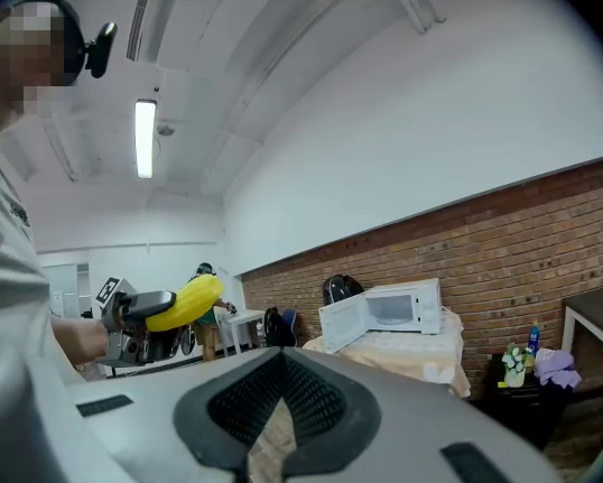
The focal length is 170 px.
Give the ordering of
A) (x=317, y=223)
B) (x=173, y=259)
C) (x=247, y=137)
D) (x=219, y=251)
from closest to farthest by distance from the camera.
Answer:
1. (x=317, y=223)
2. (x=247, y=137)
3. (x=173, y=259)
4. (x=219, y=251)

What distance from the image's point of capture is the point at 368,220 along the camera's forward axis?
3.731ft

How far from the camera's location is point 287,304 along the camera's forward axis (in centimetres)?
190.6

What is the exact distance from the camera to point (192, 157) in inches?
80.59

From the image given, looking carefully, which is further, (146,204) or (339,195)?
(146,204)

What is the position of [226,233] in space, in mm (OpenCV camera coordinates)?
(-1329, -158, 2861)

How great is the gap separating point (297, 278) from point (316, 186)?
957 millimetres

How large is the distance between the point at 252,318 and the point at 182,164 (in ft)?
8.200

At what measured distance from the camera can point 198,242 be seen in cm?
254.7

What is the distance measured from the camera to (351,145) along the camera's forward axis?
1210 mm

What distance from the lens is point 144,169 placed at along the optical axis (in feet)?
4.853

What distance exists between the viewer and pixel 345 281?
1089 millimetres

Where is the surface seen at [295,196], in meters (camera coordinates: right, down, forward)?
(-0.057, -0.439, 1.640)

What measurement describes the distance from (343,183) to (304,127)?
2.602 ft

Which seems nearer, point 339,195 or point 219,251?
point 339,195

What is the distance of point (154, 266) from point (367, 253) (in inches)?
109.32

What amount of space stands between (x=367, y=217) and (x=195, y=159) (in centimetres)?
244.8

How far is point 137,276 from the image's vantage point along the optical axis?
174.9 centimetres

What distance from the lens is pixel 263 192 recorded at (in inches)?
79.48

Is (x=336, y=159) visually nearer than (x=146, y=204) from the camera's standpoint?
Yes

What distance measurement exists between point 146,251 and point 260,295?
1881 mm

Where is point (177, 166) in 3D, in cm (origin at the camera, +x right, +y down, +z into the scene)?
(-181.6, -117.8, 208.0)

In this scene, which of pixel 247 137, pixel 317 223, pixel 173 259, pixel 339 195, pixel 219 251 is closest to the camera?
pixel 339 195
